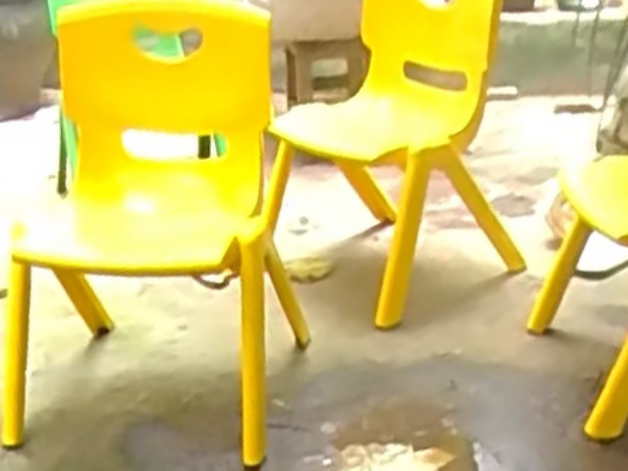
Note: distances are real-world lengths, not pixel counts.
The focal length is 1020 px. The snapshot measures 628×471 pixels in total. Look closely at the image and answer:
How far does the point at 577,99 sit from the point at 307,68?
59.5 centimetres

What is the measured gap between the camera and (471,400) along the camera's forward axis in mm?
1352

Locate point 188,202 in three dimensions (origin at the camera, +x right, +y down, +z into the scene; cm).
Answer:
(-16.1, -4.2, 131.5)

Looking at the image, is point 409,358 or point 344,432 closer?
point 344,432

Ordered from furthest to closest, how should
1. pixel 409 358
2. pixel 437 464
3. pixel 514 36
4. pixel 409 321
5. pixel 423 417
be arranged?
1. pixel 514 36
2. pixel 409 321
3. pixel 409 358
4. pixel 423 417
5. pixel 437 464

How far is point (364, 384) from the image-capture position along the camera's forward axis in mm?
1445

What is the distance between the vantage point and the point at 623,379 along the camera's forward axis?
1190 millimetres

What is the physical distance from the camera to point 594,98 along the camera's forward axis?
2182 mm

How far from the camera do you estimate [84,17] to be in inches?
50.51

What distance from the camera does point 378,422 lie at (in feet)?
4.392

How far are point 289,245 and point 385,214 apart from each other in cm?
19.1

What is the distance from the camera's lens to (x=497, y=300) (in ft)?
5.055

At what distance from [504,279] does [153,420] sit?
608 mm

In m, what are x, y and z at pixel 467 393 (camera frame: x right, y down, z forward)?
(0.207, 0.214, 1.360)

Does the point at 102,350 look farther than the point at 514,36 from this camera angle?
No

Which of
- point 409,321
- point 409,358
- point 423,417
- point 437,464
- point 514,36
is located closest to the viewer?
point 437,464

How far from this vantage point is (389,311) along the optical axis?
58.40 inches

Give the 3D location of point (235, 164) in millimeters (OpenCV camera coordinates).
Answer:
(-100, -89, 1298)

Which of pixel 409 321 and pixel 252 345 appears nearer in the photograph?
pixel 252 345

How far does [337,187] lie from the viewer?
1.855m

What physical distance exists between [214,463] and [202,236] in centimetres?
30.5

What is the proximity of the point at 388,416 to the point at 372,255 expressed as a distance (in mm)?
470

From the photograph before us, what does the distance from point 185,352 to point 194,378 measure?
5.5 centimetres
